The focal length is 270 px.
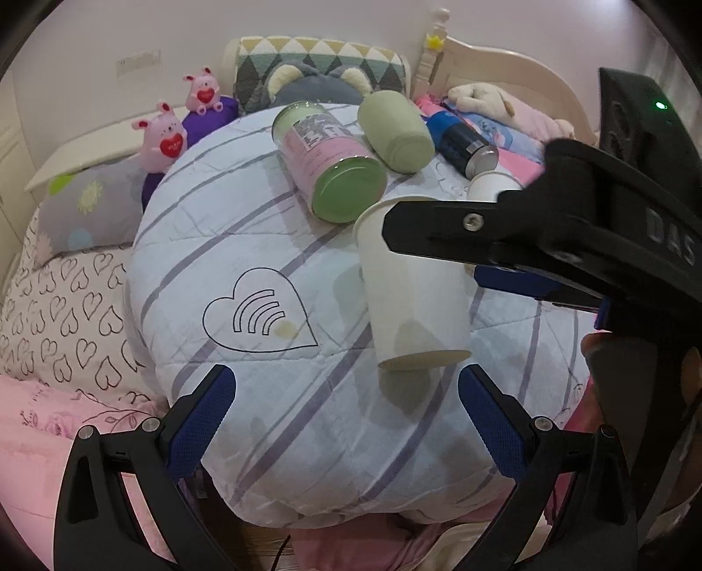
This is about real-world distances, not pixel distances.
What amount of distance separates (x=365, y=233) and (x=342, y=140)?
0.277ft

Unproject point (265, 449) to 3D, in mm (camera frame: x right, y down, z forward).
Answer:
(-41, 83, 118)

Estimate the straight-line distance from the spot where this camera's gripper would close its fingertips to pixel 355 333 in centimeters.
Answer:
3.6

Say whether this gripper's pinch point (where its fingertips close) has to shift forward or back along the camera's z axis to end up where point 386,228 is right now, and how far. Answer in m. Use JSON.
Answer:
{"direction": "back", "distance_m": 0.039}

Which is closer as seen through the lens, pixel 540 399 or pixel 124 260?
pixel 540 399

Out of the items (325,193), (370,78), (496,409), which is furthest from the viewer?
(370,78)

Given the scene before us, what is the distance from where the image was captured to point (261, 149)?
0.266 m

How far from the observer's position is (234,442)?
0.117m

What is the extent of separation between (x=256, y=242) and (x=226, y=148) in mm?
160

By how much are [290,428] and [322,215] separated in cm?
15.0

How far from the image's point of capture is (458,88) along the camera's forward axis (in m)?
0.903

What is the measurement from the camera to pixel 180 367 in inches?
5.22

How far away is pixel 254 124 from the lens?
11.88 inches

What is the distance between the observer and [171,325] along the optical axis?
0.468 ft

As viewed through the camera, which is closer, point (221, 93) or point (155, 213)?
point (155, 213)

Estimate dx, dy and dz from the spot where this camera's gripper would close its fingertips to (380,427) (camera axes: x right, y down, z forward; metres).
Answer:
(0.020, 0.041, 0.004)

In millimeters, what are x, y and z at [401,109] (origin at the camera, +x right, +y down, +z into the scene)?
(67, -211, 264)

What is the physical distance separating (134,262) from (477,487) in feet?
0.967

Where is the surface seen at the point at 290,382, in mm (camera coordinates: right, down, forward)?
(-30, 51, 140)

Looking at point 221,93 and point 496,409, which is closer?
point 496,409

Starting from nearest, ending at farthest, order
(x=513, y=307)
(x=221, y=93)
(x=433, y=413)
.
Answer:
1. (x=433, y=413)
2. (x=513, y=307)
3. (x=221, y=93)

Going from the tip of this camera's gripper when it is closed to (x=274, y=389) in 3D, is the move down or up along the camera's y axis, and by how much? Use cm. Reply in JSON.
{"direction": "down", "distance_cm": 1.9}

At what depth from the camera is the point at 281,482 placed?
0.375ft

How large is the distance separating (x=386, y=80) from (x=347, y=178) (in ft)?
3.184

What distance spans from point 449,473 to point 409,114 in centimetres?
34.2

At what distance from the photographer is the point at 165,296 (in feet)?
0.497

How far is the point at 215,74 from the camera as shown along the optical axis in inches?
26.62
